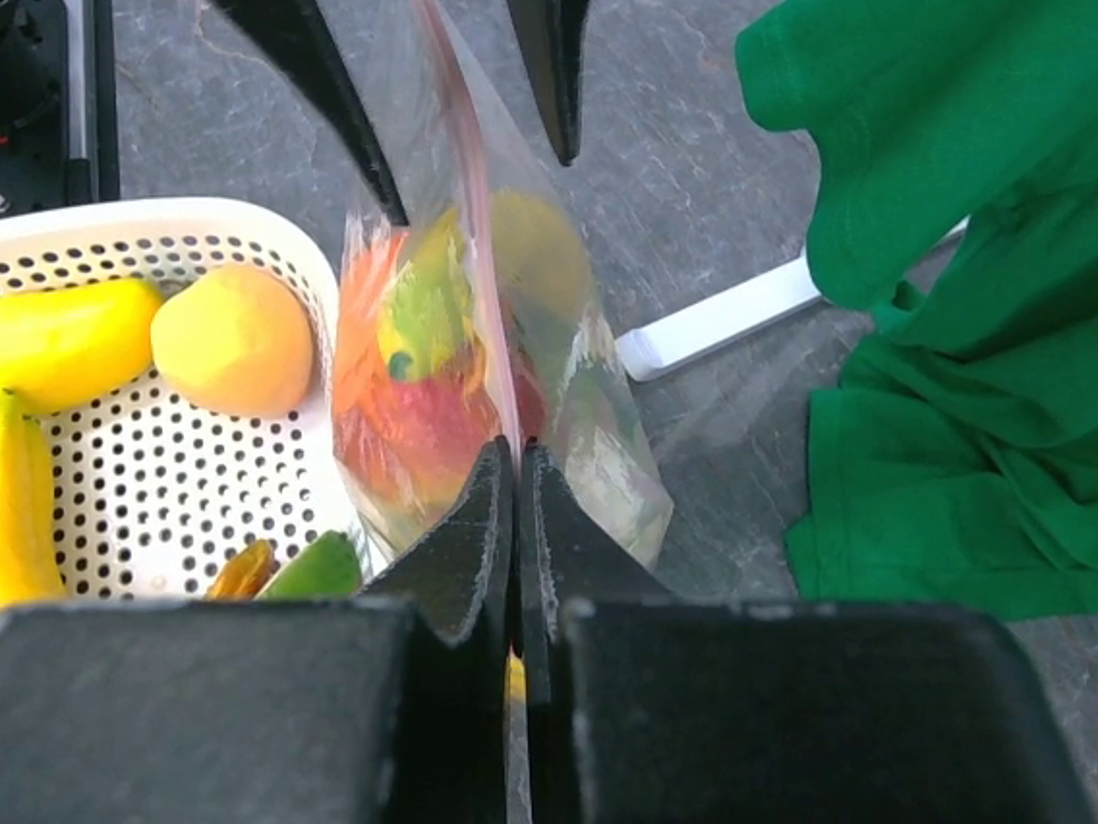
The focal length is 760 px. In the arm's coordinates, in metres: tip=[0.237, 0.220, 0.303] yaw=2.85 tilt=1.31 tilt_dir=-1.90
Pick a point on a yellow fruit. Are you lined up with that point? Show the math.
Yellow fruit: at (66, 345)
Where the gripper would land if lowered straight down: (453, 626)
Offset right in the image ≈ -0.206 m
Offset up in the image ≈ 0.129 m
Image right, in the arm's axes = (cos(yaw), sin(yaw)) = (cos(2.85), sin(2.85)) = (-0.958, 0.287)
Image up, in the arm's axes = (-sin(yaw), cos(yaw)) = (-0.287, -0.958)
Move = offset right × image right + offset up × image up = -0.206 × (-0.958, 0.287) + 0.129 × (-0.287, -0.958) = (0.160, -0.183) m
New position = tip + move = (0.237, 0.220) + (0.160, -0.183) = (0.397, 0.037) m
Length of the move = √(0.160² + (-0.183)²) = 0.243 m
Lined up (within 0.02 m)? 0.243 ≥ 0.02, so no
